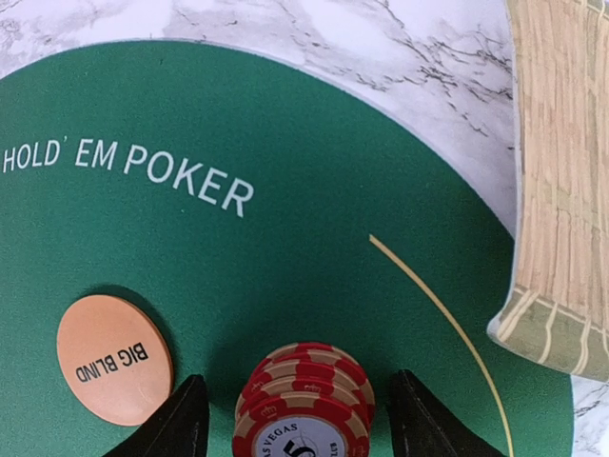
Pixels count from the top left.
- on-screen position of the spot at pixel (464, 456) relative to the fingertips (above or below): Below.
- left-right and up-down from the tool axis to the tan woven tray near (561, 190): Right 0.08 metres, up 0.06 metres.
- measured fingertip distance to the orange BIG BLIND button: 0.06 metres.
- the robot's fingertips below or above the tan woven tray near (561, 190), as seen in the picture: Below.
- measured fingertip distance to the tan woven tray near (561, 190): 0.10 metres.
